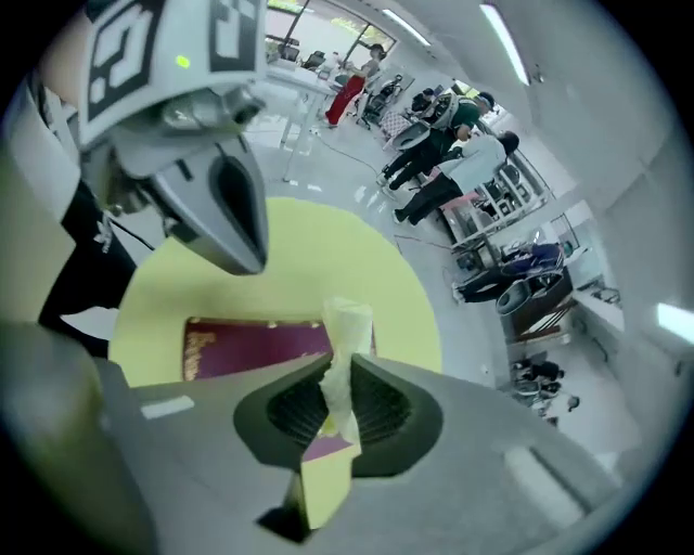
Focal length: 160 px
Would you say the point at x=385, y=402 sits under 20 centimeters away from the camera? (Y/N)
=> Y
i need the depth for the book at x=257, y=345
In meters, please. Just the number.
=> 0.142
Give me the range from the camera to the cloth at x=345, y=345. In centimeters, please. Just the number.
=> 10.0
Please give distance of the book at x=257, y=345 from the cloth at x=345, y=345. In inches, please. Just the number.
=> 3.9
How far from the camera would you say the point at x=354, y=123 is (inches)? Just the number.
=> 108.2
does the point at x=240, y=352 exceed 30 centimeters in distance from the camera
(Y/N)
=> N
